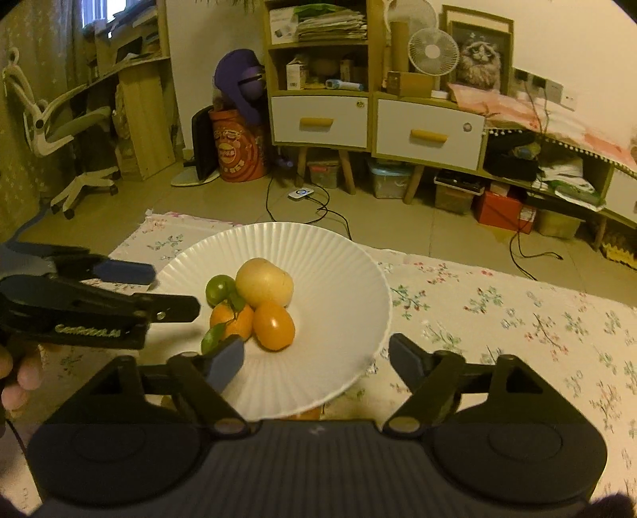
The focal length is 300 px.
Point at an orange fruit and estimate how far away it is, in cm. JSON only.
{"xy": [273, 324], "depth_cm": 22.4}
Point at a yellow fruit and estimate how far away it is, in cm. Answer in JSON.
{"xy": [259, 281], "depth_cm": 24.0}
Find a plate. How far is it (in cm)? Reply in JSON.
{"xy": [339, 308], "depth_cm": 25.1}
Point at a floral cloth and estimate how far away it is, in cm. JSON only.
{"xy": [450, 297], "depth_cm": 27.6}
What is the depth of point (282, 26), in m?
0.790
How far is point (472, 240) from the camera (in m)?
0.908
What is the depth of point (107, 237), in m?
1.055
